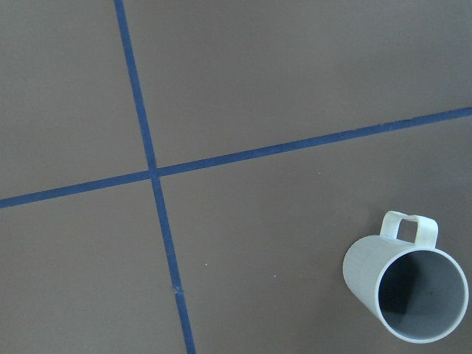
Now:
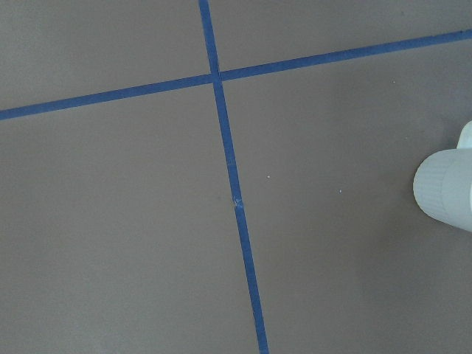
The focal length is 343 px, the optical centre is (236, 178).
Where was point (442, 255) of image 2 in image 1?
[374, 334]
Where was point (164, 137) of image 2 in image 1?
[106, 231]
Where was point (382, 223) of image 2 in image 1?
[315, 305]
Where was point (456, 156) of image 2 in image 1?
[372, 249]
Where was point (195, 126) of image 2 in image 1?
[135, 219]
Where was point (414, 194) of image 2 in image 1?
[344, 276]
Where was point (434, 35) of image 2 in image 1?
[354, 129]
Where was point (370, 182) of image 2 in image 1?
[302, 266]
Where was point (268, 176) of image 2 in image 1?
[206, 264]
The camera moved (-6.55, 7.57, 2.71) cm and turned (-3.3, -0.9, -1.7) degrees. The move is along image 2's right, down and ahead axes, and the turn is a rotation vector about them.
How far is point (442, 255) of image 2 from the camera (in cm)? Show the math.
In image 1: (374, 334)
Lens distortion: small
With the camera's turn undone = (374, 334) rotated by (3.3, 0.9, 1.7) degrees = (373, 316)
Parallax in x = 373 − 442 = -69 px
Pixels from centre = 373 − 236 = 137 px
Depth = (focal length × move right − pixels from centre × move ahead) / parallax = (343 × (-6.55) − 137 × 2.71) / (-69) = (-2246.65 − 371.27) / (-69) = -2617.92 / (-69) = 37.9 cm
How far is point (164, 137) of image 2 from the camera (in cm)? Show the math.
In image 1: (106, 231)
Lens distortion: small
With the camera's turn undone = (106, 231) rotated by (3.3, 0.9, 1.7) degrees = (112, 207)
Parallax in y = 207 − 137 = 70 px
Pixels from centre = 207 − 178 = 29 px
Depth = (focal length × move down − pixels from centre × move ahead) / parallax = (343 × 7.57 − 29 × 2.71) / 70 = (2596.51 − 78.59) / 70 = 2517.92 / 70 = 36.0 cm
